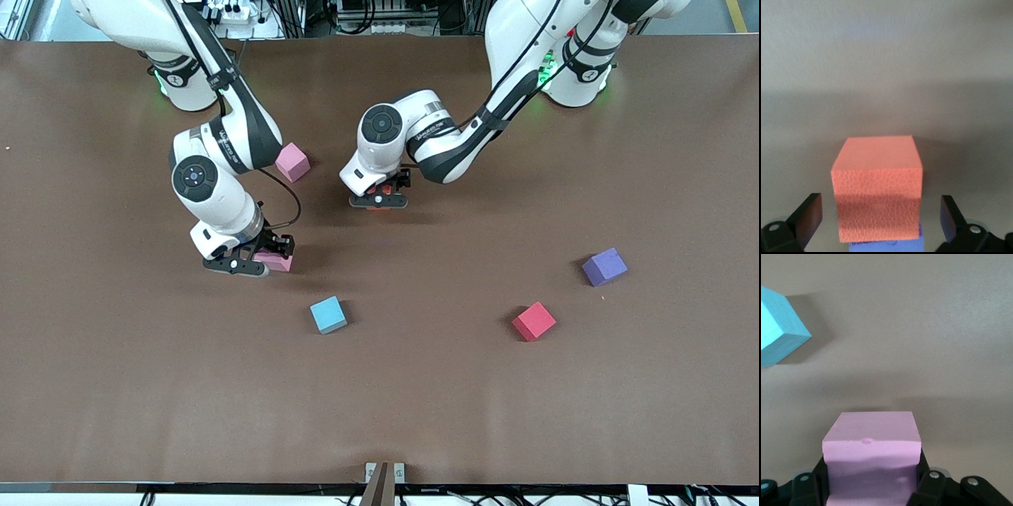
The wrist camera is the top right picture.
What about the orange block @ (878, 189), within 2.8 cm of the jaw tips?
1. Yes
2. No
2.
